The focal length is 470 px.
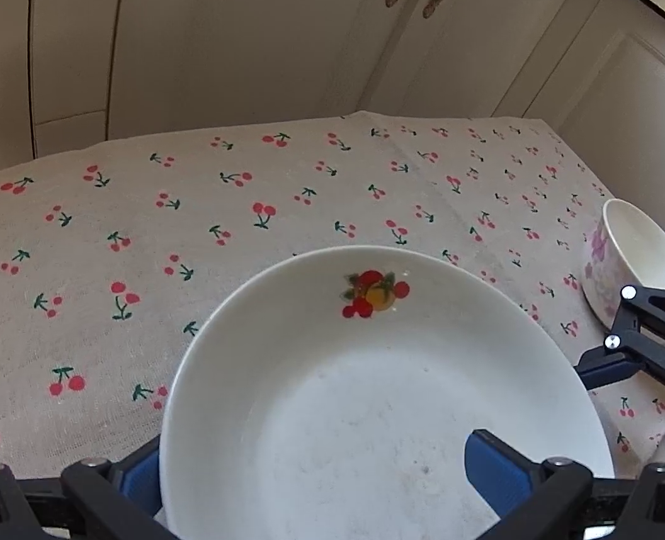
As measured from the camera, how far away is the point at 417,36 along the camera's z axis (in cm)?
61.6

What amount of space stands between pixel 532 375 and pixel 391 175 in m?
0.156

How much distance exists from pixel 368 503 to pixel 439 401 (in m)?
0.055

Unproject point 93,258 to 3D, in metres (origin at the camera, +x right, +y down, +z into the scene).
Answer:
(-0.101, -0.007, 0.182)

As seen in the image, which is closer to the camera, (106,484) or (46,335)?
(106,484)

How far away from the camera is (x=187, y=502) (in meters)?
0.112

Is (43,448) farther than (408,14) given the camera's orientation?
No

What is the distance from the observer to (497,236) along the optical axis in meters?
0.294

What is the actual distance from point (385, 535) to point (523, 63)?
90.6cm

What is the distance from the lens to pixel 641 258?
1.000 ft

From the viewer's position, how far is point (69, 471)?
8.2 centimetres

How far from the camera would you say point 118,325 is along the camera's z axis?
0.552 ft

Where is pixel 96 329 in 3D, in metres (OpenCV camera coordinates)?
(-0.091, 0.021, 0.164)

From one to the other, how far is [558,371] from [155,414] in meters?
0.163

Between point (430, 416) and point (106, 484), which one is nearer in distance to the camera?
point (106, 484)

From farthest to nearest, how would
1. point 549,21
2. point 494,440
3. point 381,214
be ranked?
1. point 549,21
2. point 381,214
3. point 494,440

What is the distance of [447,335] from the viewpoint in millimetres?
198

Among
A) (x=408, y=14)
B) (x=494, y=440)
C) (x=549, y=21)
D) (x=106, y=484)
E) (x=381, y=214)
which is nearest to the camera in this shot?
(x=106, y=484)

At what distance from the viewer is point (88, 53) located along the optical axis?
38.0 cm

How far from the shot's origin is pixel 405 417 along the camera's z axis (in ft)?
0.600

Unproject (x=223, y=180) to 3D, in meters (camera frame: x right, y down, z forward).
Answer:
(-0.057, -0.048, 0.239)

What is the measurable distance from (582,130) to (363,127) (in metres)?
0.664

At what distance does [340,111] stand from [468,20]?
25.5 cm
